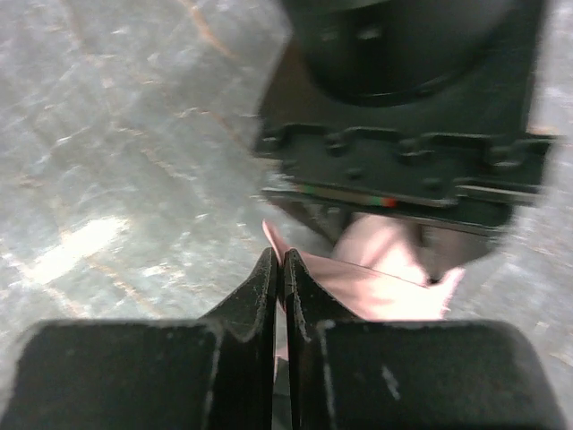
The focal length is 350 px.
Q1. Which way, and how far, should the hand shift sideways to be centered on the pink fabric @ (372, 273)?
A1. 3.9cm right

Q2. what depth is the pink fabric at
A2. roughly 14.6cm

